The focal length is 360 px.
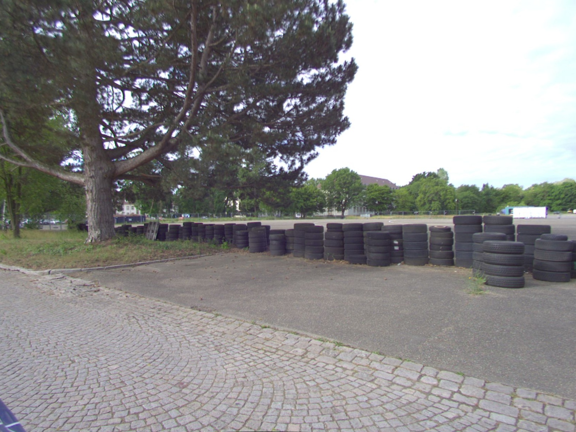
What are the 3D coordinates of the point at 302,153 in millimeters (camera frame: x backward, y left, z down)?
(-14652, -600, -2463)

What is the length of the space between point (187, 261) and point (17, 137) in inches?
540

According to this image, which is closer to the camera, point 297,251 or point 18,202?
point 297,251

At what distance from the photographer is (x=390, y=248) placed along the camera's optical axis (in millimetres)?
9879

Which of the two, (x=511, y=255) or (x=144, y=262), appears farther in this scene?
(x=144, y=262)

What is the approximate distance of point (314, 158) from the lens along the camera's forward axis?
48.9 feet

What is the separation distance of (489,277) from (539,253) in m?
1.65

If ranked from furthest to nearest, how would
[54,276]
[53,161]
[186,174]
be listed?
[53,161], [186,174], [54,276]

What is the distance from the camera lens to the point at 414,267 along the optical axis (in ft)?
31.6

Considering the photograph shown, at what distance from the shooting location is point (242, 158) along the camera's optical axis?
9988 mm

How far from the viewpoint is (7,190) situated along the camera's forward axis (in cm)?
2057

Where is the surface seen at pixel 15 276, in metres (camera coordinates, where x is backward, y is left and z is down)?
(-9.70, 7.68, 1.65)

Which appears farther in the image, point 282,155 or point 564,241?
point 282,155

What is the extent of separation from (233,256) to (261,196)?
11.9 ft

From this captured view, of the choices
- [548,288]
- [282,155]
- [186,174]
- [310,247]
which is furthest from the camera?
[282,155]

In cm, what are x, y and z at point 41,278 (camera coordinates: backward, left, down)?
(-914, 651, 160)

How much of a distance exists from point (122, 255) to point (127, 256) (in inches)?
8.4

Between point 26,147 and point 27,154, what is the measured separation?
387 centimetres

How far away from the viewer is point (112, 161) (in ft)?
48.8

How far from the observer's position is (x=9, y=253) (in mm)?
14188

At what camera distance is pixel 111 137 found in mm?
16432

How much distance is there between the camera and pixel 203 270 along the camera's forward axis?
9868 millimetres

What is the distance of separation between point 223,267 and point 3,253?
988cm
